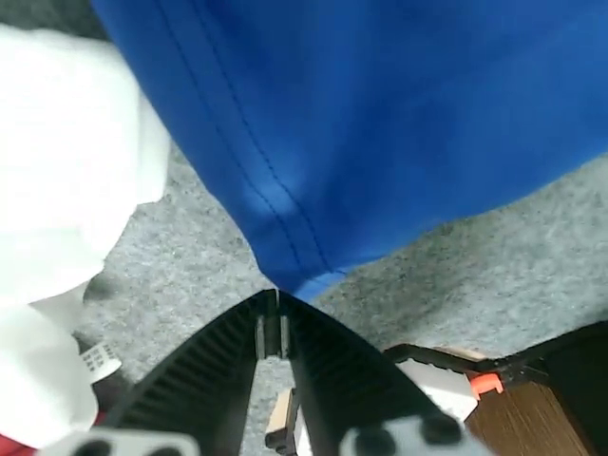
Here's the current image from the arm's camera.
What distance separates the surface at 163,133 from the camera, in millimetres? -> 99
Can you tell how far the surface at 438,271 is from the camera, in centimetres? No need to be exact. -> 18
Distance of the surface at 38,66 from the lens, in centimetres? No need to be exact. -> 8
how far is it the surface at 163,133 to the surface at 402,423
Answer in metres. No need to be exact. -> 0.08
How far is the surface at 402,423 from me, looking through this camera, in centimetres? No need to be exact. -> 8
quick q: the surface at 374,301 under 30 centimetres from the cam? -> Yep
